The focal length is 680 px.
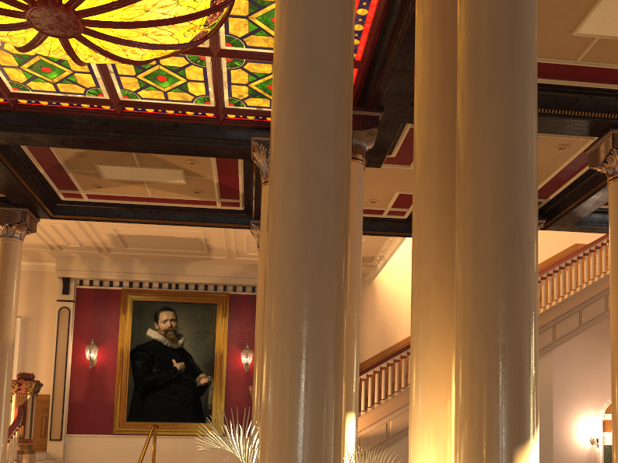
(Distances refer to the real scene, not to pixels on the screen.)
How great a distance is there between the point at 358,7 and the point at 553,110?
2755 mm

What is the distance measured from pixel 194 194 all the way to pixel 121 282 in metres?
5.68

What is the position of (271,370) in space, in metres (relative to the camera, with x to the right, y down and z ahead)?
(-0.15, 0.55, 2.64)

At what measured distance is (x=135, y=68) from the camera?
8069mm

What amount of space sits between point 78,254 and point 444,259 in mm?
13631

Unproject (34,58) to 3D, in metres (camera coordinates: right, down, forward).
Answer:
(-2.98, -1.80, 7.96)

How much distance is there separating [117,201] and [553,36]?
25.0 ft

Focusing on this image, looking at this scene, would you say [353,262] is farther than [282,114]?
Yes

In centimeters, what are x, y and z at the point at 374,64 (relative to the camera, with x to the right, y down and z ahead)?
(68, -174, 777)

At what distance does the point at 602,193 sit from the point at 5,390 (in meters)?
9.79

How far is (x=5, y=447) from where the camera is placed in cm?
1065

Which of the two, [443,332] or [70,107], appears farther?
[70,107]

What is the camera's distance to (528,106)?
9.93ft

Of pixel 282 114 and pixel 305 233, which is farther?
pixel 282 114

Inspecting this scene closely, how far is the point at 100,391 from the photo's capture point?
51.2 feet

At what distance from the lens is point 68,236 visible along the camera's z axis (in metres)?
14.6

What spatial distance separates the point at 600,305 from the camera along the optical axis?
13544 mm

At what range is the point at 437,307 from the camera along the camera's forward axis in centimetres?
358

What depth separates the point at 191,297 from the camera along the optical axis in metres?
16.4

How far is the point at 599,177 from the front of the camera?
1022 centimetres

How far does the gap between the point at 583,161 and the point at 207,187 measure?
228 inches

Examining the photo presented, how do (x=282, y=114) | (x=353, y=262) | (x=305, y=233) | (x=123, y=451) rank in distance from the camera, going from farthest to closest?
(x=123, y=451), (x=353, y=262), (x=282, y=114), (x=305, y=233)

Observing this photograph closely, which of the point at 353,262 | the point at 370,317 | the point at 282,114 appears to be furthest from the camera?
the point at 370,317
